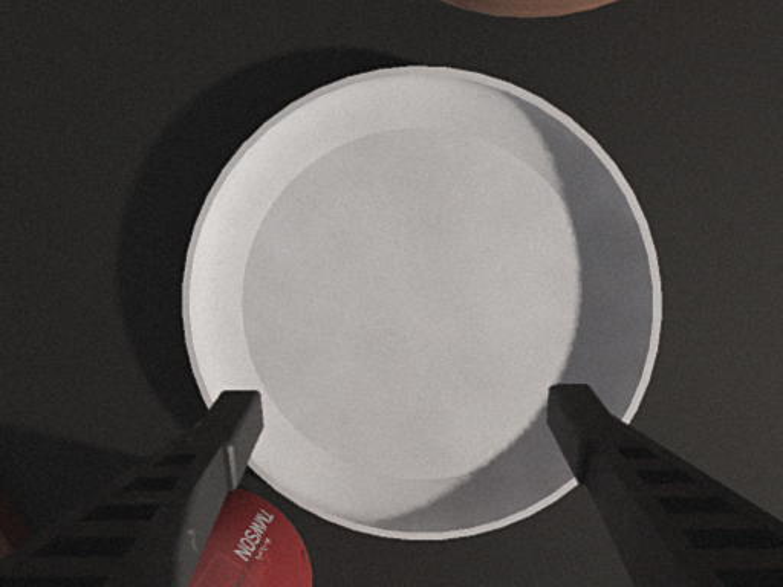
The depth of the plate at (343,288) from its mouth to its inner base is 11 mm.
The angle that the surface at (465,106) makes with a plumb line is 63 degrees.
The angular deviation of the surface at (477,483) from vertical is 70 degrees.
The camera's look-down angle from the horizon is 82 degrees.
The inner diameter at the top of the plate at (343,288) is 152 mm.
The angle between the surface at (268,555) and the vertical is 0 degrees.
